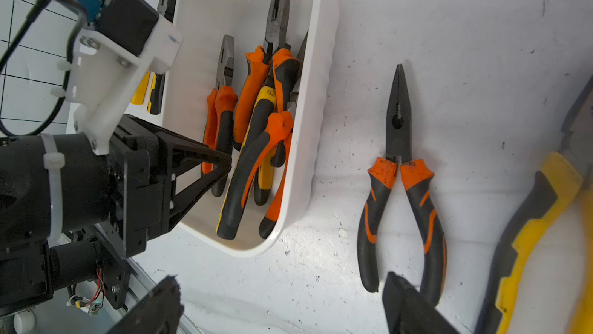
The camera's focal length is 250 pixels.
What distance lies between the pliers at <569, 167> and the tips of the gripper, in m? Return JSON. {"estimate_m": 0.166}
